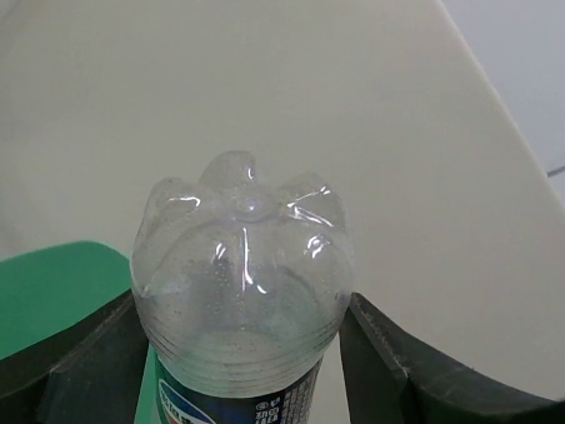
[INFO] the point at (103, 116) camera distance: 555 millimetres
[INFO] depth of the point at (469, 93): 475 millimetres
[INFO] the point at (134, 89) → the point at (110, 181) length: 111 millimetres
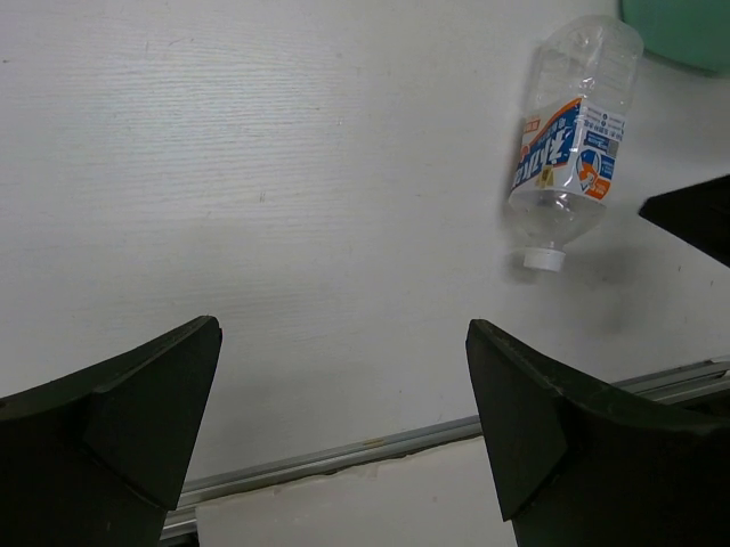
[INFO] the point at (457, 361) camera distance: 386 millimetres
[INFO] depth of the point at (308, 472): 353 millimetres
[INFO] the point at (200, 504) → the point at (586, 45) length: 451 millimetres
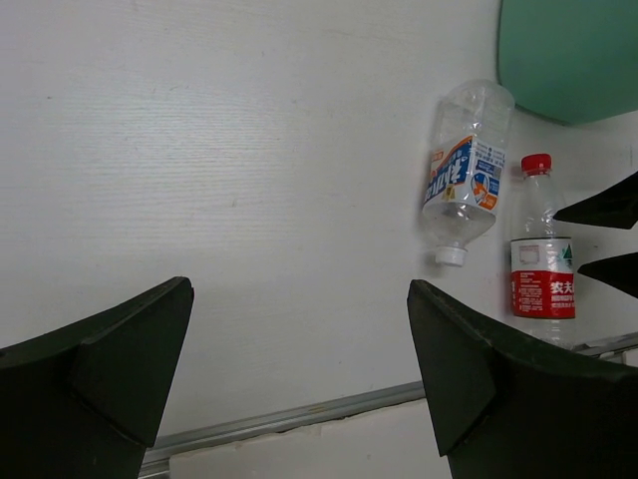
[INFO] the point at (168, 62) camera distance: 350 millimetres
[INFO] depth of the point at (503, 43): 472 millimetres
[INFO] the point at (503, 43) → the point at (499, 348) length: 512 millimetres
